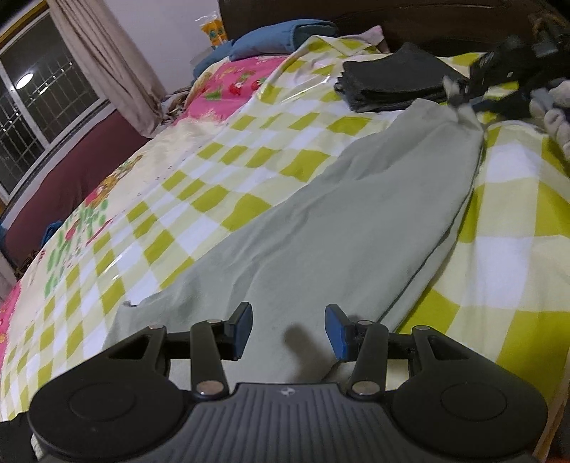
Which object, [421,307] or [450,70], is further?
[450,70]

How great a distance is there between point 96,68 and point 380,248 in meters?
2.281

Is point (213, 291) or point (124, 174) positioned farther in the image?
point (124, 174)

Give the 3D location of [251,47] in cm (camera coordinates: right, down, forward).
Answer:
(-11.3, -65.0, 68.5)

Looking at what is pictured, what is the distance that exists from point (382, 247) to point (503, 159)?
0.482 ft

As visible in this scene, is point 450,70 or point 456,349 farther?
point 450,70

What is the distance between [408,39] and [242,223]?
2.438 ft

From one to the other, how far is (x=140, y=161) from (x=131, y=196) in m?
0.273

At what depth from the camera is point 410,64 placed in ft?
1.235

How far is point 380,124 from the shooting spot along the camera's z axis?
34.7 cm

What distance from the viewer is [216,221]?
1.131 feet

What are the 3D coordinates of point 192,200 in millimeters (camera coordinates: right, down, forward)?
(-158, -78, 426)

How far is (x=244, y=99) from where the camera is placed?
698mm

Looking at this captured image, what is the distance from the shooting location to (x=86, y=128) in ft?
5.006

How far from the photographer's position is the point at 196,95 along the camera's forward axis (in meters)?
1.020

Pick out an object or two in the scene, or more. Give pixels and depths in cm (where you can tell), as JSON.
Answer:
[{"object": "window", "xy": [39, 107]}, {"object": "yellow-and-white checked bed cover", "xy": [214, 199], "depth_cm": 39.2}]

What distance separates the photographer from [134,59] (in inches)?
57.30

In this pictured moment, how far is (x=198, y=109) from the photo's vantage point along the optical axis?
79.1 centimetres
